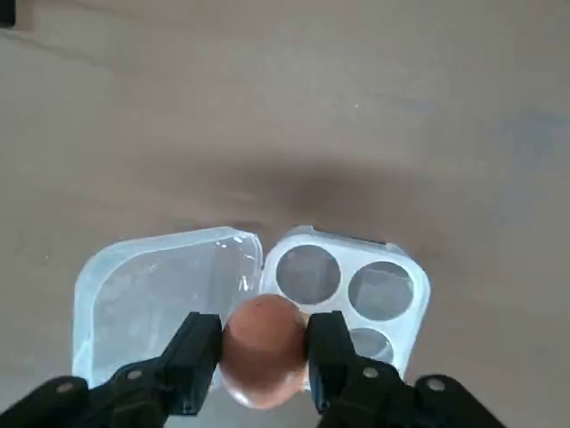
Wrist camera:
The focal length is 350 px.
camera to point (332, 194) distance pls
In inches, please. 9.3 in.
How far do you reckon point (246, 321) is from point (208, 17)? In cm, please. 19.2 cm.
